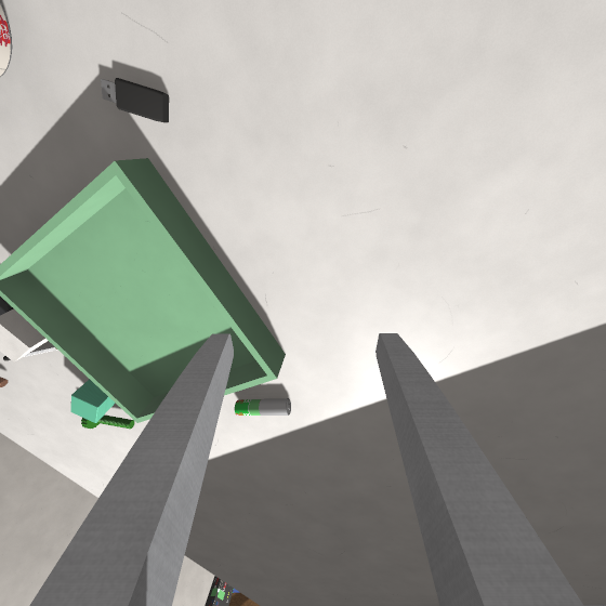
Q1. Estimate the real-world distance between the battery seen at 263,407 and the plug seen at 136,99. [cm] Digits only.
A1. 30.0

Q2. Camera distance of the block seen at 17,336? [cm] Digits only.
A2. 30.0

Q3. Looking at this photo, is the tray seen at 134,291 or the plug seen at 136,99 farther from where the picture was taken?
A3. tray

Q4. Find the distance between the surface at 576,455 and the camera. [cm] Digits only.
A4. 30.1

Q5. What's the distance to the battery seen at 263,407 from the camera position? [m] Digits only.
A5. 0.327

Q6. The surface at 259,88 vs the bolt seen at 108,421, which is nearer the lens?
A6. surface at 259,88

